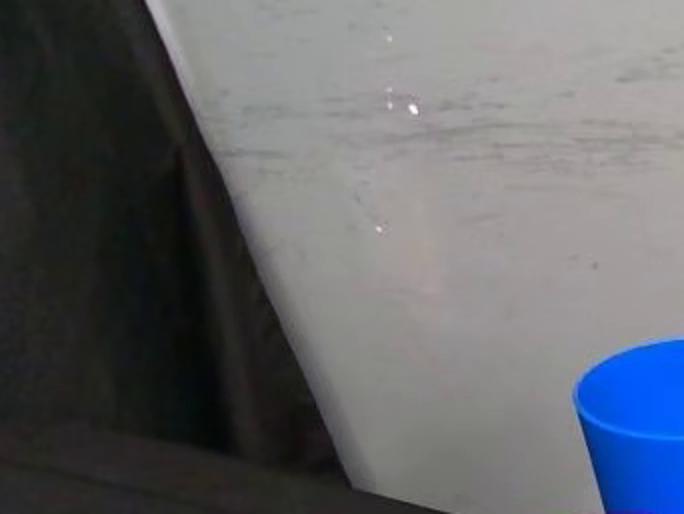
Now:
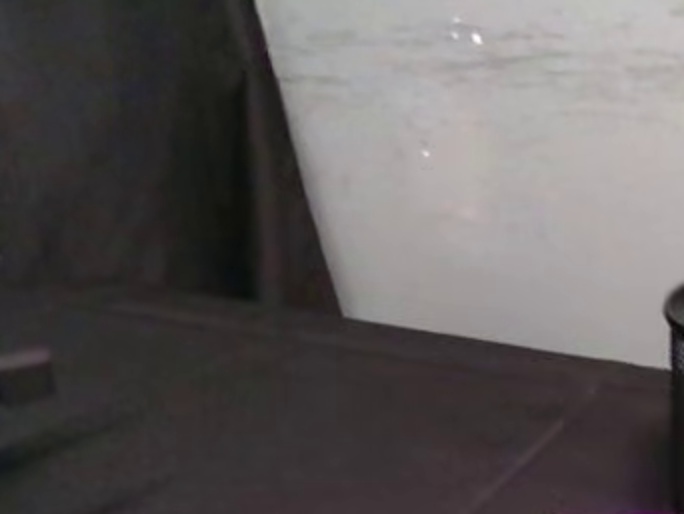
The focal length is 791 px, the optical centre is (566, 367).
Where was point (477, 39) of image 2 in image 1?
[413, 109]
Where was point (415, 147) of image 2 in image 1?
[365, 222]
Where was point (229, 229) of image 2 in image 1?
[180, 325]
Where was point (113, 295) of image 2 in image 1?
[46, 437]
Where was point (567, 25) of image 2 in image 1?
[507, 94]
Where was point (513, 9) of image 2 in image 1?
[447, 77]
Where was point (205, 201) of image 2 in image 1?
[149, 301]
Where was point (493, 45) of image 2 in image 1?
[431, 116]
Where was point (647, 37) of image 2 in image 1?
[595, 106]
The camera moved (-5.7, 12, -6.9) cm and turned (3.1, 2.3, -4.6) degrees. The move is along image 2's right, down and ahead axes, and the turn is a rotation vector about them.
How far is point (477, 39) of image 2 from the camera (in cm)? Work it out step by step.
In image 1: (413, 109)
Lens distortion: small
Corrected for the turn = (413, 109) rotated by (-3.1, -2.3, 4.6) degrees = (402, 141)
Disparity in y = 141 - 39 = 102 px
Pixels from centre = 141 - 367 = -226 px
Depth = (focal length * move down - pixels from centre * move ahead) / disparity = (791 * 12 - (-226) * (-6.9)) / 102 = (9492 - 1559.4) / 102 = 7932.6 / 102 = 77.8 cm
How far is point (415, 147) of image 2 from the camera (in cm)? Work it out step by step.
In image 1: (365, 222)
Lens distortion: small
Corrected for the turn = (365, 222) rotated by (-3.1, -2.3, 4.6) degrees = (343, 248)
Disparity in y = 248 - 147 = 101 px
Pixels from centre = 248 - 367 = -119 px
Depth = (focal length * move down - pixels from centre * move ahead) / disparity = (791 * 12 - (-119) * (-6.9)) / 101 = (9492 - 821.1) / 101 = 8670.9 / 101 = 85.9 cm
